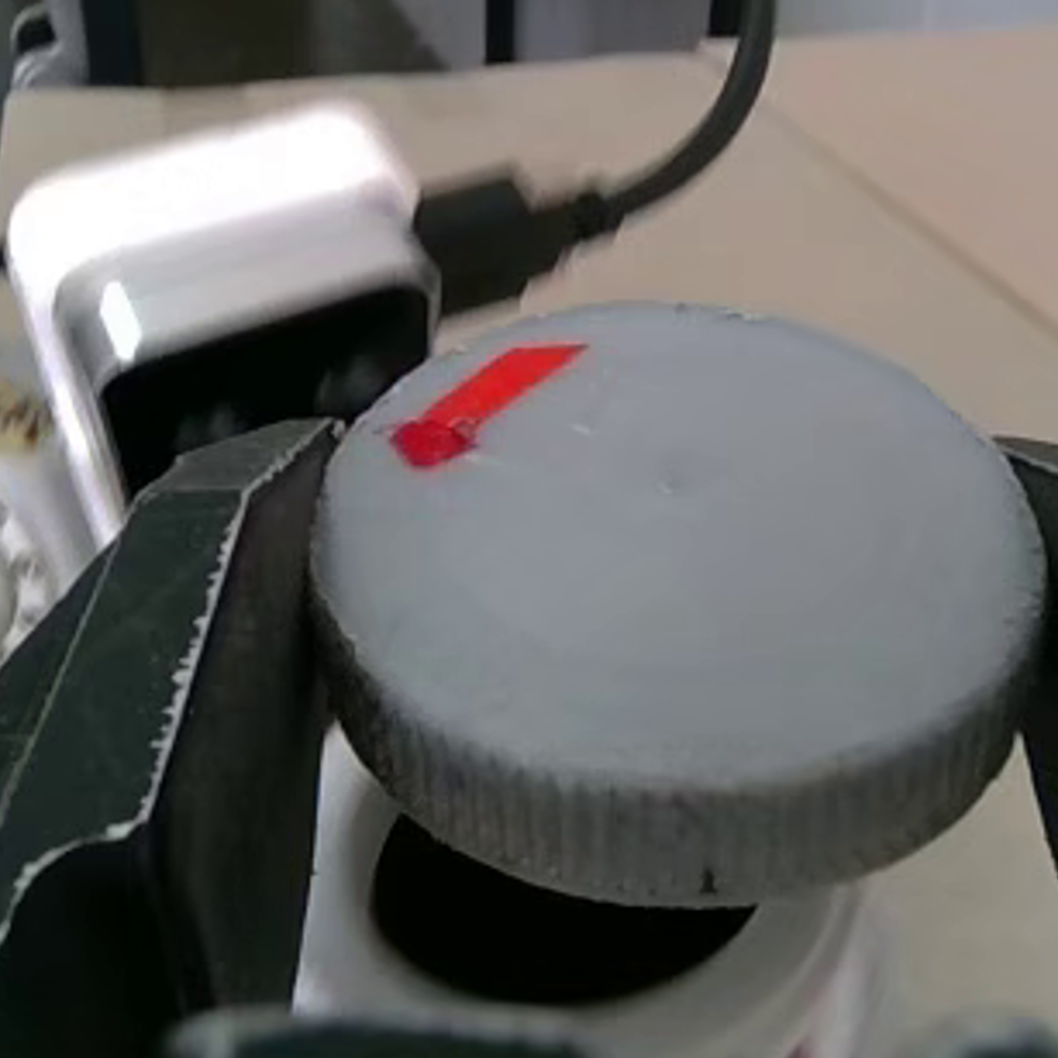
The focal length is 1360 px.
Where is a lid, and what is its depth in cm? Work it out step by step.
Pixel: (673, 580)
Opposite edges: (315, 606), (1042, 606)
Apparent size = 1042 - 315 = 727 px
Real size ~ 4.6 cm
Distance from the camera = focal length * real size / apparent size = 1360 * 4.6 / 727 = 8.6 cm
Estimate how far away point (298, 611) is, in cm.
8.9
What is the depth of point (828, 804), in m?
0.075
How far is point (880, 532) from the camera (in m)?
0.090
